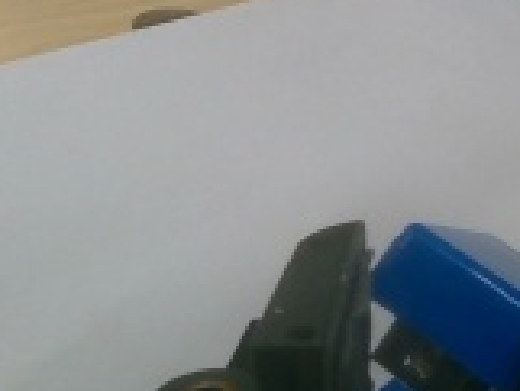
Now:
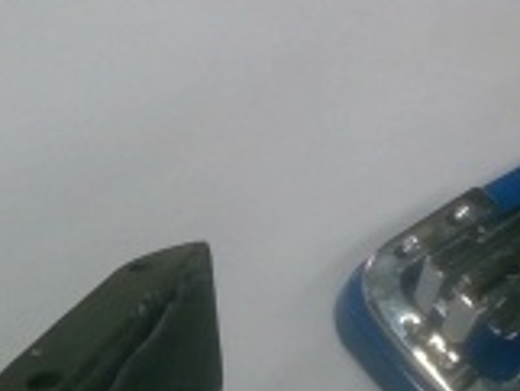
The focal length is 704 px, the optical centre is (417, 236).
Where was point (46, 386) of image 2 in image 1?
on the gripper
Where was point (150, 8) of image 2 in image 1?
out of view
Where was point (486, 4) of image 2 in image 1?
[305, 215]
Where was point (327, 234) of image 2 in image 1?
out of view
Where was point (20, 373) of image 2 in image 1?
on the gripper
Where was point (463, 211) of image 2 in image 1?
out of view
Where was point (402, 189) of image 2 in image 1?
out of view
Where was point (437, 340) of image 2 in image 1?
out of view
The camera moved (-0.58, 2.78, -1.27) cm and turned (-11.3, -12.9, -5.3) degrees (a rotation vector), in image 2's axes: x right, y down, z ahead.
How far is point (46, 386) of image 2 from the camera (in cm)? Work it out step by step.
Match in image 1: it moves with the camera, so can't triangulate
Estimated depth ≈ 6.5 cm
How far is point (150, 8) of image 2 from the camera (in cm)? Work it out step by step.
Match in image 1: out of view, so can't triangulate
Estimated depth ≈ 22.5 cm
